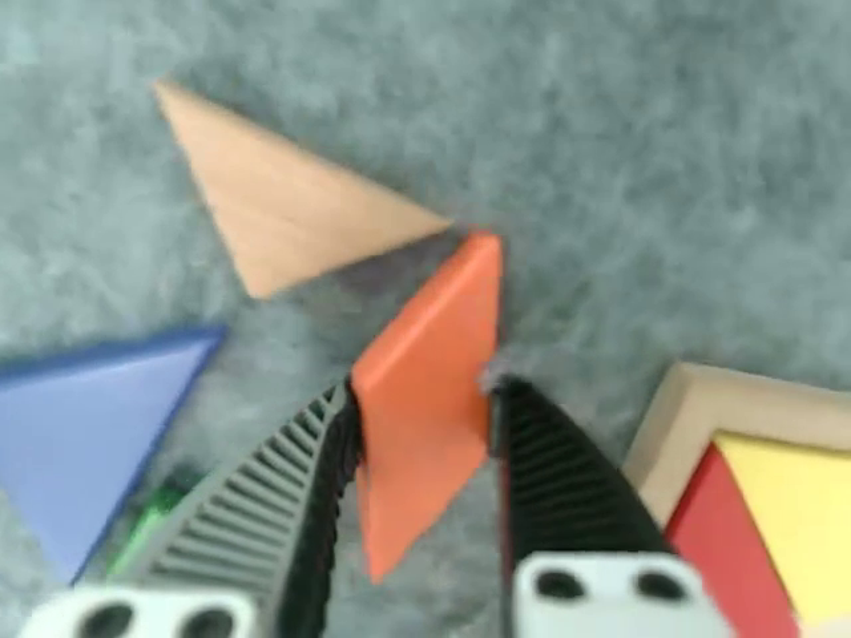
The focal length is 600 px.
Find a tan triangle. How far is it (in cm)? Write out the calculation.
Location: (297, 218)
Opposite edges: (242, 277), (304, 151)
Size in the image = √((304 - 242)² + (277 - 151)²) = 140 px
True size ≈ 2.2 cm
Depth = focal length · true size / size in the image = 600 · 2.2 / 140 = 9.4 cm
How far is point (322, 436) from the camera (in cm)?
9.9
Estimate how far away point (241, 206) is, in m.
0.089
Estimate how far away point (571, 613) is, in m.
0.069
